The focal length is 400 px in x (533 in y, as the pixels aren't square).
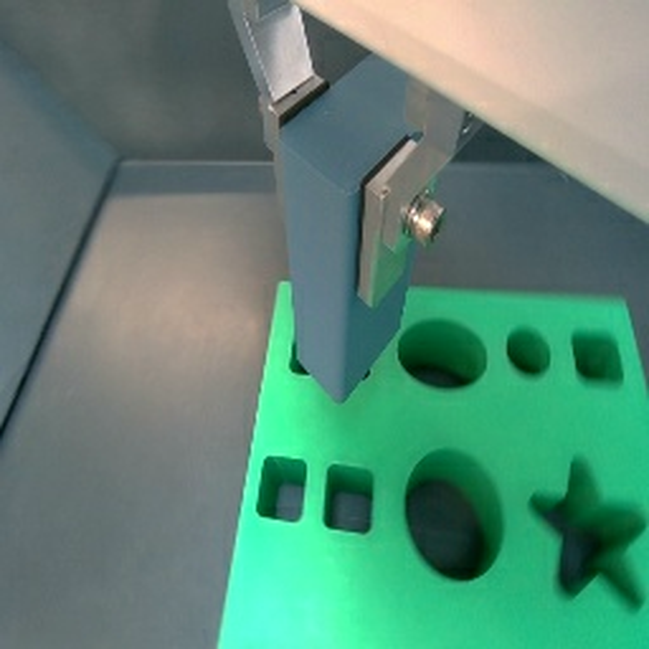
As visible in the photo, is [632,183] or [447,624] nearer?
[632,183]

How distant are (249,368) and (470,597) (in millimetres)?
194

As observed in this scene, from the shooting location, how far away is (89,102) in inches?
15.63

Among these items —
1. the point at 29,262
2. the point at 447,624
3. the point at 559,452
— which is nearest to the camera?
the point at 447,624

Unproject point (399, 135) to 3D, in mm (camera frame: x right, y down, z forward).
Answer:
(25, -43, 120)

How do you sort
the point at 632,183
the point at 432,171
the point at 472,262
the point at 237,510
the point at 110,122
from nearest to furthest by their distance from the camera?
the point at 632,183 < the point at 432,171 < the point at 237,510 < the point at 472,262 < the point at 110,122

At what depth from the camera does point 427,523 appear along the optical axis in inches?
10.16

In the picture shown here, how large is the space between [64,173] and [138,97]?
0.315 ft

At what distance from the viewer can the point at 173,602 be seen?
0.256m

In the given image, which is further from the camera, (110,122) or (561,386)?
(110,122)

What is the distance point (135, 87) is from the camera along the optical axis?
0.378 m

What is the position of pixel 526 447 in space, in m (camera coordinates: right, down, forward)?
(0.119, 0.052, 0.223)

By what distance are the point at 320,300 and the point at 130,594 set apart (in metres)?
0.218

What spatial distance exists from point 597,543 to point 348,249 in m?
0.220

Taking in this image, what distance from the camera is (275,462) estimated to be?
24.6 cm

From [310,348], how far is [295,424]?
7.4 cm

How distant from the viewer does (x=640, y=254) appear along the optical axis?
0.321 metres

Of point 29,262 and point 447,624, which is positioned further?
point 29,262

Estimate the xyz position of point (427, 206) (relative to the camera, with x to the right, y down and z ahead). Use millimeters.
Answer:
(31, -25, 110)

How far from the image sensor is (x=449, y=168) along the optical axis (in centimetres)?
38.1

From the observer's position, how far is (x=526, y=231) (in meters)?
0.341

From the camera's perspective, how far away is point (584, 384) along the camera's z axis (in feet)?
0.766
